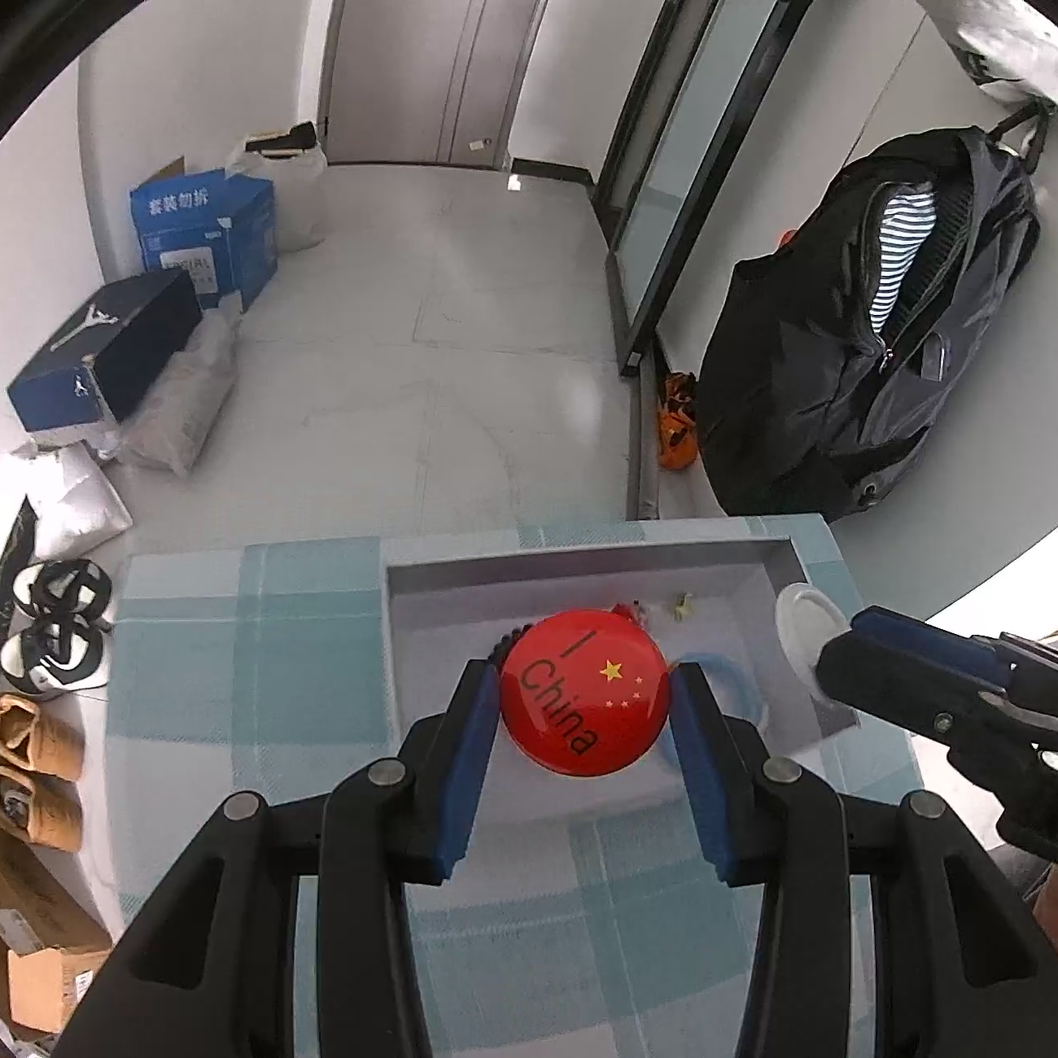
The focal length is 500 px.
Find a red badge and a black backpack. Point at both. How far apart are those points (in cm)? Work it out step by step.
Red badge: pixel (583, 681), depth ≈ 11.8 cm
Black backpack: pixel (815, 413), depth ≈ 39.7 cm
Offset across the image ≈ 25.8 cm
Depth offset = 39.7 - 11.8 = 27.9 cm
Distance = √(offset across the image² + depth offset²) = √(25.8² + 27.9²) = 38.0 cm
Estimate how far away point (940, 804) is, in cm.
6.0
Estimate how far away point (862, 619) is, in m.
0.145
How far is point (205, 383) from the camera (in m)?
0.654
